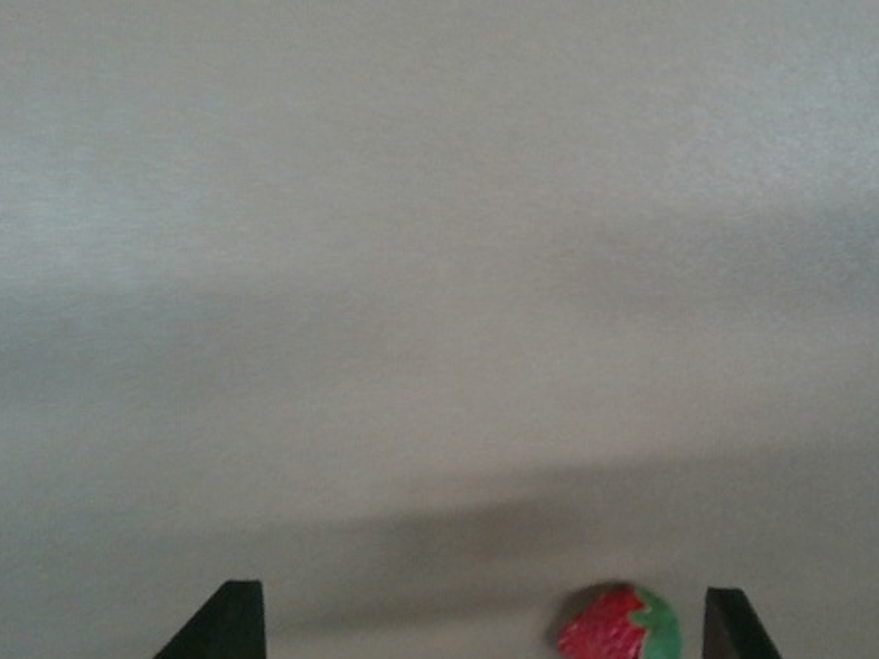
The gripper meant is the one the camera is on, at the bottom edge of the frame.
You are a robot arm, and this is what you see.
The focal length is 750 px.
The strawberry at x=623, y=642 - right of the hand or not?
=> yes
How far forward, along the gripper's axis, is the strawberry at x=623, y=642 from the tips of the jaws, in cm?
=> 4.9
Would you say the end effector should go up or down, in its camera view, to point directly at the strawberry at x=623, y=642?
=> down
